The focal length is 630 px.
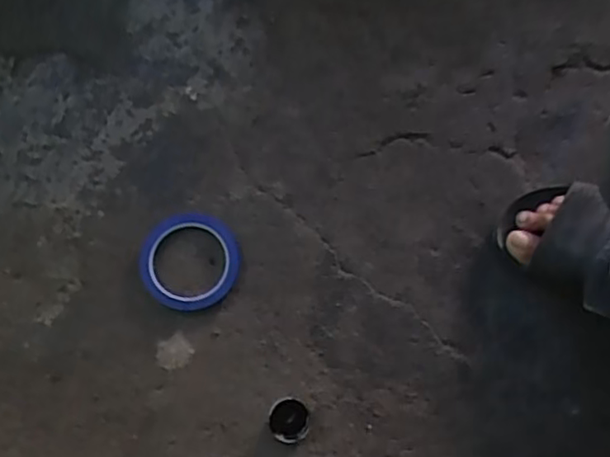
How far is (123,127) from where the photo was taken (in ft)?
2.244

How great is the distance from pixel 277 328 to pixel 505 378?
0.756 feet

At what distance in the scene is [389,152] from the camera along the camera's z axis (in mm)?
681

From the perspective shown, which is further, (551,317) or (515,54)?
(515,54)

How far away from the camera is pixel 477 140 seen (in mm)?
692

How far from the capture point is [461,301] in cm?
64.7

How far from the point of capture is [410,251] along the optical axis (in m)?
0.660

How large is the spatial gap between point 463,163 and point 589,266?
164 mm

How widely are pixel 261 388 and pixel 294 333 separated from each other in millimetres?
63

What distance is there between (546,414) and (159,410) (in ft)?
1.246

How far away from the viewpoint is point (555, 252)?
62.2cm

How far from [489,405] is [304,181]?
29.4 centimetres

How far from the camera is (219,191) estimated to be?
26.49 inches

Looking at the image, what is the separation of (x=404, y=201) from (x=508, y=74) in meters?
0.191

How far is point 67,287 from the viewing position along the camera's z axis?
25.52 inches

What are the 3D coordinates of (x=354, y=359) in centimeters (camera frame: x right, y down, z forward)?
(4.9, 13.1, 63.5)

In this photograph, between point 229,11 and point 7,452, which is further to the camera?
point 229,11

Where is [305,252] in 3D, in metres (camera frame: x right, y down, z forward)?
(0.000, 0.024, 0.657)

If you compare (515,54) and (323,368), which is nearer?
(323,368)

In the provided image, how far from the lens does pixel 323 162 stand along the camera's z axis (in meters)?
0.678

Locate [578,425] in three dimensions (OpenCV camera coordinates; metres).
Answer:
(0.264, 0.191, 0.622)
